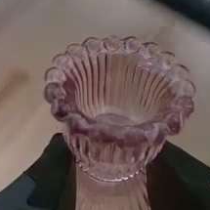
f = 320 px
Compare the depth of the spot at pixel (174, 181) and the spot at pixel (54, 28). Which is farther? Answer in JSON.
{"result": "spot at pixel (54, 28)"}
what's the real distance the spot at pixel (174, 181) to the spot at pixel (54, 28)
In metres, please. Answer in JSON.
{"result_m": 0.227}
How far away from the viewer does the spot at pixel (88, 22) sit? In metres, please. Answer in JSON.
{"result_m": 0.292}
